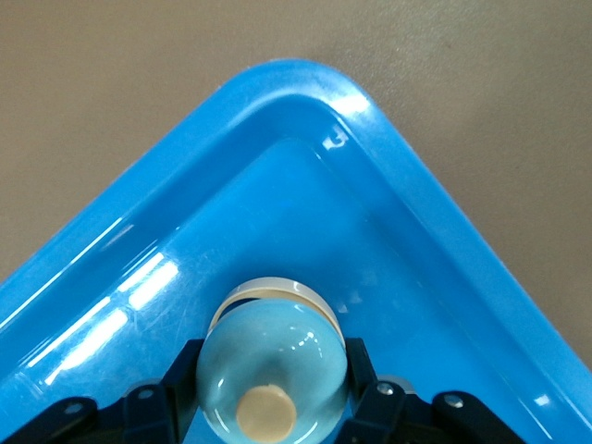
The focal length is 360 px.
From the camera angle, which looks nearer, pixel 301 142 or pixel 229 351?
pixel 229 351

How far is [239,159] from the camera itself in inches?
5.83

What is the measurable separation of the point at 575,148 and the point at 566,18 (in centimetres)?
5.6

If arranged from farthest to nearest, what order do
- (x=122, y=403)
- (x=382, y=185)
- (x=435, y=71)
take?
(x=435, y=71), (x=382, y=185), (x=122, y=403)

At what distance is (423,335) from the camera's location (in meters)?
0.166

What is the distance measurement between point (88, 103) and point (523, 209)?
7.97 inches

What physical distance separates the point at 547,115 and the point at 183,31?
166 millimetres

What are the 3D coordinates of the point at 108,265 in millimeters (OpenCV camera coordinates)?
(-78, 17, 146)

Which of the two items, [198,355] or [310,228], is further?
[310,228]

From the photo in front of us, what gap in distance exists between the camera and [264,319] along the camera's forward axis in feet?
0.424

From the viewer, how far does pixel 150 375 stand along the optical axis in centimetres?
16.8

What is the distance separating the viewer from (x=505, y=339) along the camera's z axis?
0.469 ft

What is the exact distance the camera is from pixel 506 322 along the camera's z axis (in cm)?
13.6

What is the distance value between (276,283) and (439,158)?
3.62 inches

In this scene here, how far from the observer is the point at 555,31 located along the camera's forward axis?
0.155 meters

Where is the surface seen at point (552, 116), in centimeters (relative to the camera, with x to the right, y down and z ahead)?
(11.4, -4.8, 15.9)

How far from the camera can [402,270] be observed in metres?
0.162

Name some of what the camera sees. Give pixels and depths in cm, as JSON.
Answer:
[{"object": "tray floor", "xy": [278, 213], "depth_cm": 16.0}, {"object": "blue bell", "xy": [278, 343], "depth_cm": 12.4}]
